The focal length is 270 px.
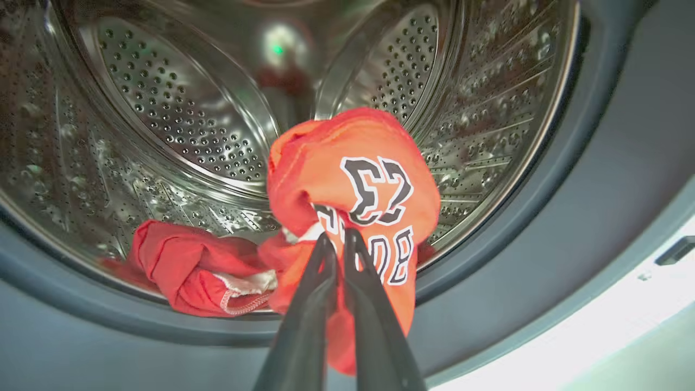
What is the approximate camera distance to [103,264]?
0.167 m

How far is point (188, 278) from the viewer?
18.7 cm

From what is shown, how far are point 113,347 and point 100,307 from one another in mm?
28

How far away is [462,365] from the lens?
0.167 meters

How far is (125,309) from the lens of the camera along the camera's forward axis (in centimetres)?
16.3

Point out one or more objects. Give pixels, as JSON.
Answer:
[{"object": "jersey", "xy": [348, 168]}, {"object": "drum", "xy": [190, 108]}]

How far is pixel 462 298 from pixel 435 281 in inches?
1.06

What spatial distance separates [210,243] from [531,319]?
8.90 inches

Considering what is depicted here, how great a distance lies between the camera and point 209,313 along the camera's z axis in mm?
190

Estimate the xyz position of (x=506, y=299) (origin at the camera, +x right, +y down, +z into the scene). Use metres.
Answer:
(0.102, 0.070, 0.165)

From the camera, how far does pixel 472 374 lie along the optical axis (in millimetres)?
167

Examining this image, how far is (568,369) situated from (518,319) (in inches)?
3.30

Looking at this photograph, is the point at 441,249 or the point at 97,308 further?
the point at 441,249

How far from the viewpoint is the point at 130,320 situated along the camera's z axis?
0.161m

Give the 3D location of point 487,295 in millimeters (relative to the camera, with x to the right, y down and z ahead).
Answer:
(95, 71, 175)

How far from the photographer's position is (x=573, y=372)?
0.184 meters
